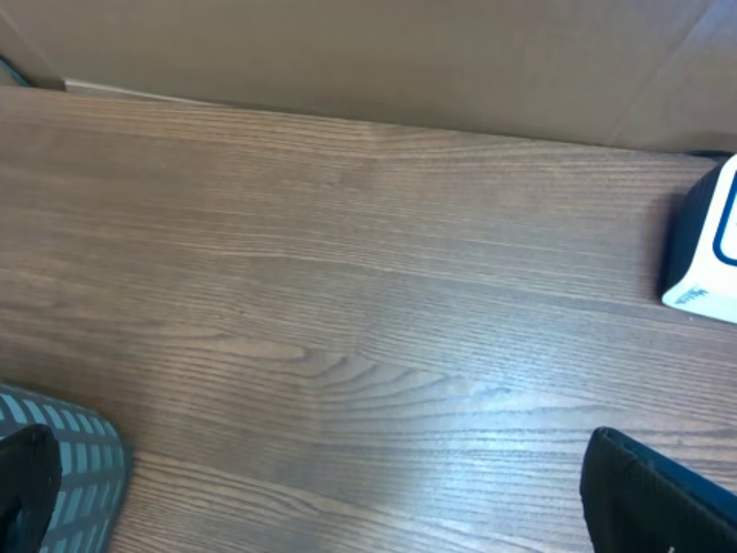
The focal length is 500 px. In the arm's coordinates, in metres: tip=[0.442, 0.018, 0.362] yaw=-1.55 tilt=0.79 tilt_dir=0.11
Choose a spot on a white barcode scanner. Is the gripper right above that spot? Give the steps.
White barcode scanner: pixel (734, 269)
Where the gripper would land: (352, 449)
Gap right in the picture ≈ 0.305 m
Gap up in the picture ≈ 0.135 m
Picture right, in the arm's axes = (cos(yaw), sin(yaw)) = (cos(-1.55), sin(-1.55)) = (0.021, -1.000)
Picture up, in the arm's axes = (-sin(yaw), cos(yaw)) = (1.000, 0.021)
Move = gap right × picture right + gap up × picture up = 0.305 × (0.021, -1.000) + 0.135 × (1.000, 0.021) = (0.141, -0.302) m
New position = tip + move = (0.442, 0.018) + (0.141, -0.302) = (0.583, -0.284) m
Length of the move = √(0.141² + (-0.302)²) = 0.333 m
Lined up (within 0.02 m)? 0.333 ≥ 0.02, so no
